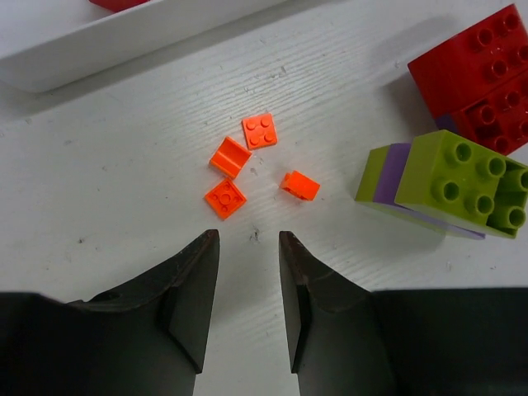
### Were the lime green brick seen at <460, 183> exchanged with an item placed at the very middle of the picture, in which direction, right or left, would the lime green brick seen at <460, 183> be carried?
(a) left
(b) right
(a)

### Where would you grab the white tray seen at <55, 41>, its left or right side, to pull it out toward the nearest side edge of the image?
(a) left
(b) right
(a)

